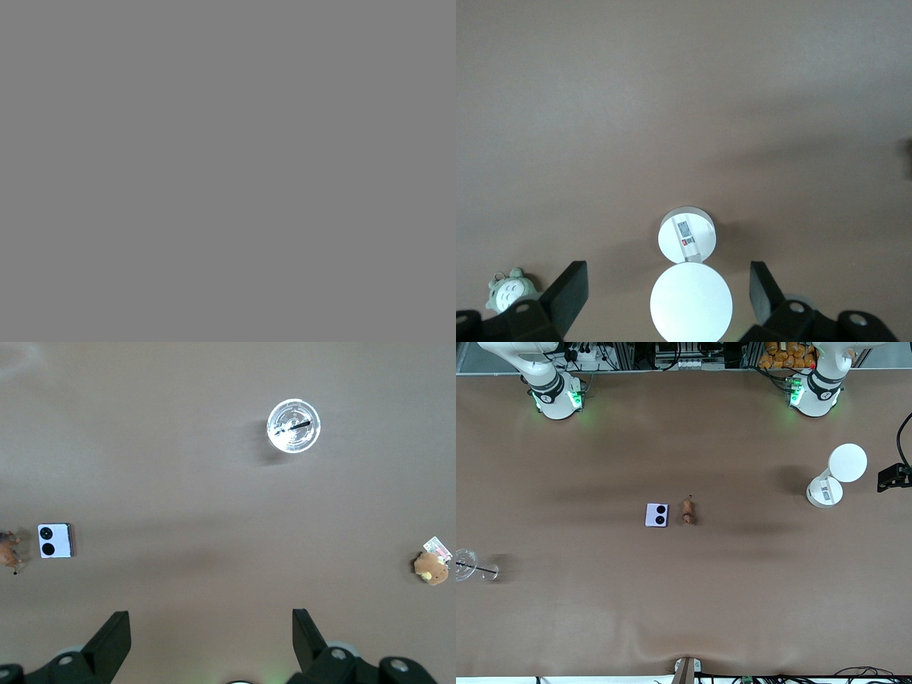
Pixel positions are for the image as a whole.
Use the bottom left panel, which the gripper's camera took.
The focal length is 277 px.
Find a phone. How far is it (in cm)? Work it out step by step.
Location: (56, 540)
Edge pixels: (53, 523), (56, 557)
Size in pixels = sqrt((56 - 53)^2 + (557 - 523)^2) = 34 px
Actual size: about 8.7 cm
Distance from the camera = focal length * actual size / size in pixels = 277 * 8.7 / 34 = 70.9 cm
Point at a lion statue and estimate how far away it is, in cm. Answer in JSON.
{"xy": [8, 549], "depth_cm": 67.6}
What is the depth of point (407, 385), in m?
0.62
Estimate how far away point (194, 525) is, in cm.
67.9
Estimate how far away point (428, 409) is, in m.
0.62
